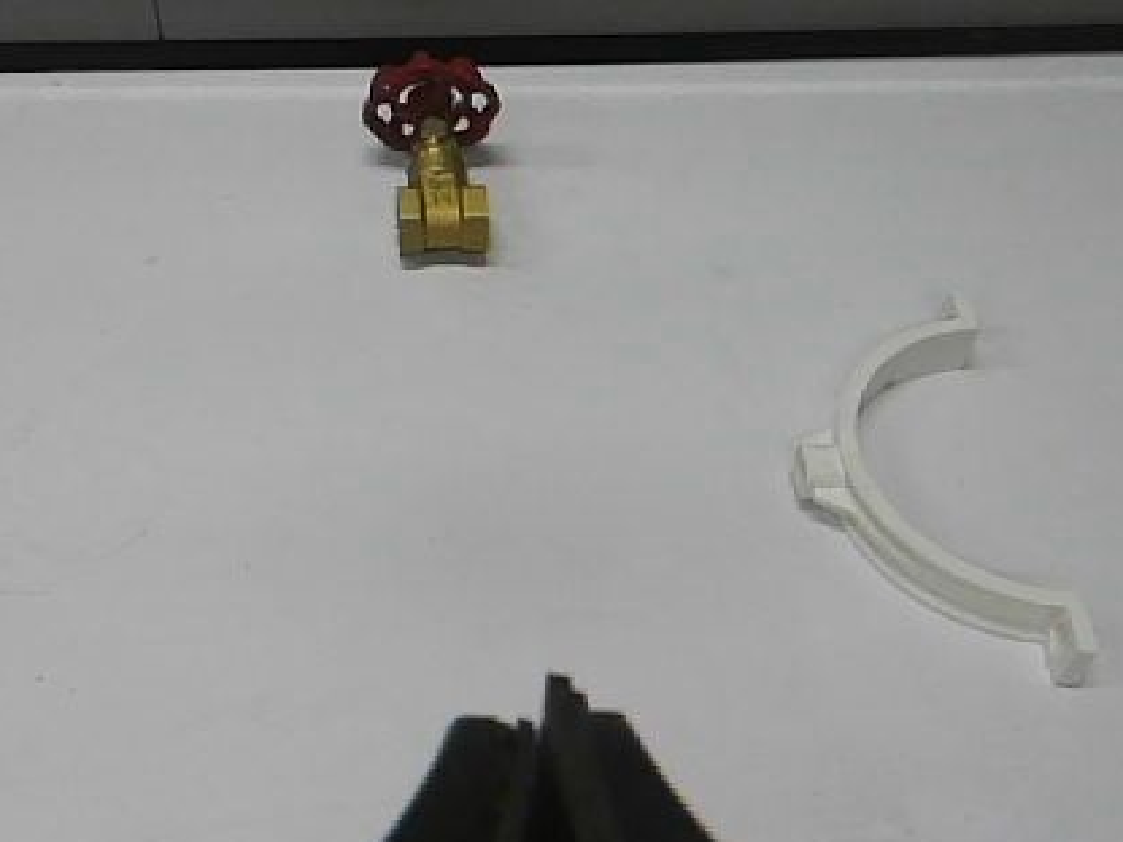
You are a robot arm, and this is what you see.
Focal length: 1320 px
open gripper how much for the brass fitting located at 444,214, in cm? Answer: 3.0 cm
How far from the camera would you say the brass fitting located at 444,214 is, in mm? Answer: 481 mm
